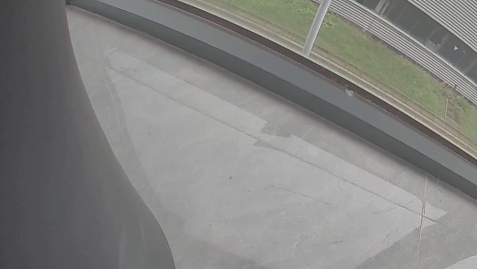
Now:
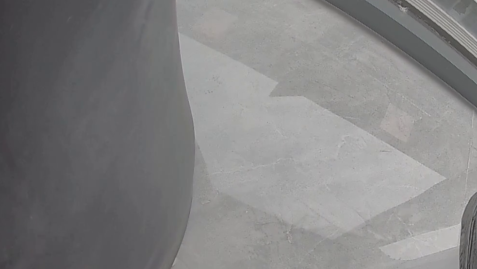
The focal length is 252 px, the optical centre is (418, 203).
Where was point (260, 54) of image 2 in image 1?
[220, 167]
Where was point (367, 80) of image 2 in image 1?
[318, 175]
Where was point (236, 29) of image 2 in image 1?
[197, 143]
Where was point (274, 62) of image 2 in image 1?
[233, 173]
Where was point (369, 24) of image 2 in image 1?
[319, 112]
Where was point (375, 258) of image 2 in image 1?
out of view
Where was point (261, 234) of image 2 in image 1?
out of view
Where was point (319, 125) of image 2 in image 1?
[276, 229]
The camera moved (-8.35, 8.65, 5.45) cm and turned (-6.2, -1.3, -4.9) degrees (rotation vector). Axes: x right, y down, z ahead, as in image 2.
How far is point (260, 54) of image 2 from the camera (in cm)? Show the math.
In image 1: (220, 167)
Lens distortion: too large to triangulate
Estimated depth ≈ 28.8 cm
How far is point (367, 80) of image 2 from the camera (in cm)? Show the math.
In image 1: (318, 175)
Lens distortion: too large to triangulate
Estimated depth ≈ 39.0 cm
